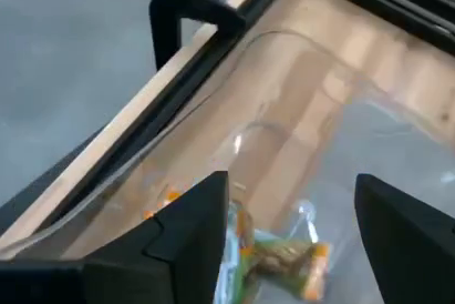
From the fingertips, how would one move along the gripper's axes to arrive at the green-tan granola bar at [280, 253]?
0.0 cm left, 11.9 cm down and 11.9 cm forward
